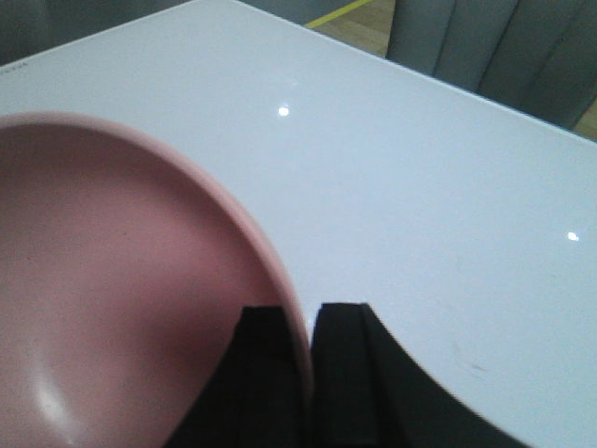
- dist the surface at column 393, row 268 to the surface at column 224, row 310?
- 30.3 cm
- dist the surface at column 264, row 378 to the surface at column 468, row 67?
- 117.2 cm
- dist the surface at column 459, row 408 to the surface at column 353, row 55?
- 72.9 cm
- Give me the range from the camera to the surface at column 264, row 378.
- 9.5 cm
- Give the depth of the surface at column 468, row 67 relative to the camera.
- 111.4 cm
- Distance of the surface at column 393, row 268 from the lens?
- 43.8 cm
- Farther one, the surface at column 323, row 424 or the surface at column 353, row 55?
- The surface at column 353, row 55
